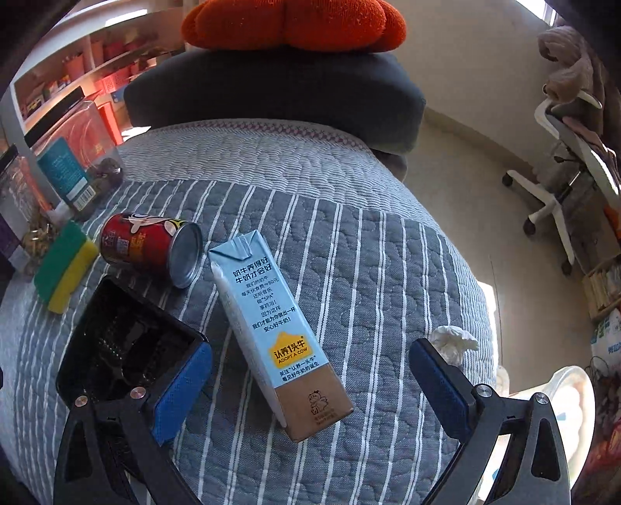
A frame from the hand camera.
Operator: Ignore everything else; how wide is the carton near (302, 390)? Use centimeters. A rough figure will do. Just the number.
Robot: 4
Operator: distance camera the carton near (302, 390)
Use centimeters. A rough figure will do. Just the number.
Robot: 10
